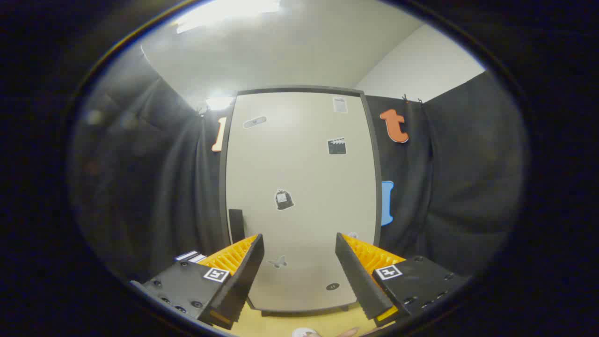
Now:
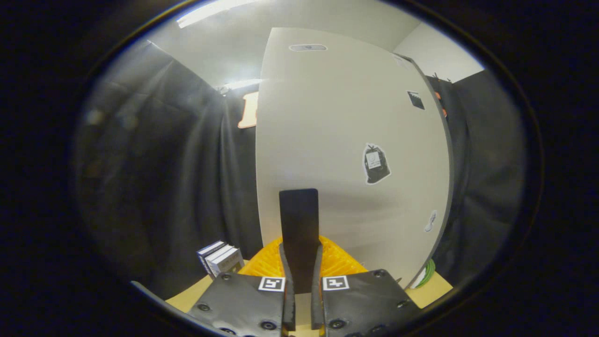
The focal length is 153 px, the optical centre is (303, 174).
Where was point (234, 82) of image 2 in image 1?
[212, 102]
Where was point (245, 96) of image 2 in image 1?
[220, 119]
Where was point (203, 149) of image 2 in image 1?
[180, 167]
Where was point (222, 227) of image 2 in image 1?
[195, 238]
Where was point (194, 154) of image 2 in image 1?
[173, 172]
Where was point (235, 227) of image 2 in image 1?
[208, 239]
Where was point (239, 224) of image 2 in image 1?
[211, 237]
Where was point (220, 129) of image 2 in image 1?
[196, 148]
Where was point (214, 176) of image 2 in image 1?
[189, 192]
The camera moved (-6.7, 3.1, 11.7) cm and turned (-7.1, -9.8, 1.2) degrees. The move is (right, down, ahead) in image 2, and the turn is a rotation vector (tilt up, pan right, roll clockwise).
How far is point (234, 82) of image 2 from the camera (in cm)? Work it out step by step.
In image 1: (212, 102)
Lens distortion: too large to triangulate
Estimated depth ≈ 101.5 cm
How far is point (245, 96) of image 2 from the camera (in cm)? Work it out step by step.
In image 1: (220, 119)
Lens distortion: too large to triangulate
Estimated depth ≈ 90.0 cm
